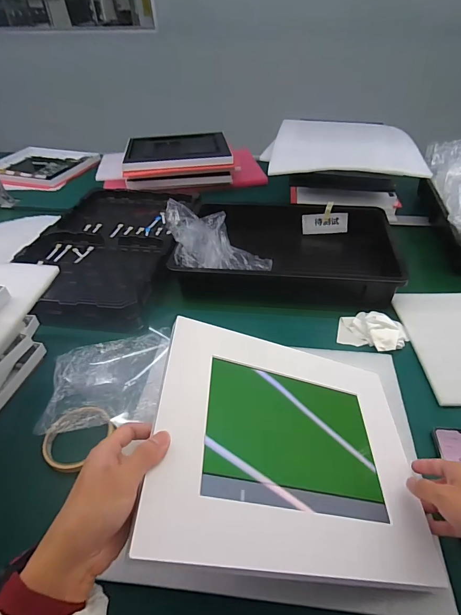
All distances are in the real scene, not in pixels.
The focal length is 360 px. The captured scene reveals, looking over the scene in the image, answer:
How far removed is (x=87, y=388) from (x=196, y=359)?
235mm

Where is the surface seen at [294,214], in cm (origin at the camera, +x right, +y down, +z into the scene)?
(15.3, -22.2, 84.1)

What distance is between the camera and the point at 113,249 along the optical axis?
0.799 meters

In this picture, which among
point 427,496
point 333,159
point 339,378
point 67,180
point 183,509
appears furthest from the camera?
point 67,180

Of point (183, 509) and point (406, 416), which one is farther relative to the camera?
point (406, 416)

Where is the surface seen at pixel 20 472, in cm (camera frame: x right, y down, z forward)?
(-31.1, 24.5, 55.3)

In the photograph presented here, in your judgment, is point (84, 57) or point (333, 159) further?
point (84, 57)

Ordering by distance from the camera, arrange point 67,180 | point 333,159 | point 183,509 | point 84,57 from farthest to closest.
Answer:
point 84,57
point 67,180
point 333,159
point 183,509

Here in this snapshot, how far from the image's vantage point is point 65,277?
71.3 centimetres

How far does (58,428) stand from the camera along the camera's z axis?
19.24 inches

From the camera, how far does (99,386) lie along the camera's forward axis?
1.822 feet

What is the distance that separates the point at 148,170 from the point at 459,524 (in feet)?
3.262

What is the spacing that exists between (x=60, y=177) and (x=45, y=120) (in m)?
1.568

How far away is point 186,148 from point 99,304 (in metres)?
0.648

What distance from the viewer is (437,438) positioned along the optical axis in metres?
0.454

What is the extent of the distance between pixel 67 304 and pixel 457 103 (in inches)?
59.56

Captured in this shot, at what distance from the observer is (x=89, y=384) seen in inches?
22.06

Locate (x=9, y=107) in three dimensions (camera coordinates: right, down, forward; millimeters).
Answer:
(-1177, -1072, 1989)

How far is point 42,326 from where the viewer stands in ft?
2.040

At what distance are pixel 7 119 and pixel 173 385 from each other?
2.438m

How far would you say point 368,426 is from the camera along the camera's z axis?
43.4 cm

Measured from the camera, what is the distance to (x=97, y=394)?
543 millimetres
